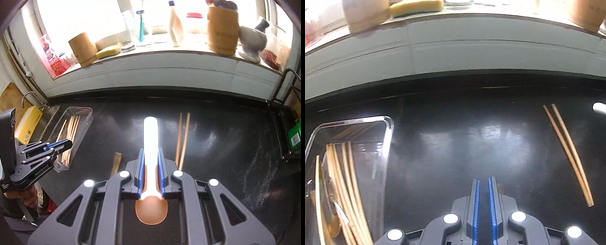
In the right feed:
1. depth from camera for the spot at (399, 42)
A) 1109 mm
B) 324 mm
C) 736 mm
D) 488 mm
B
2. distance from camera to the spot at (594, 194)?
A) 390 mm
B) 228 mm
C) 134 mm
B
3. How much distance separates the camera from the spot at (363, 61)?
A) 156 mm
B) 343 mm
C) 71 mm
B
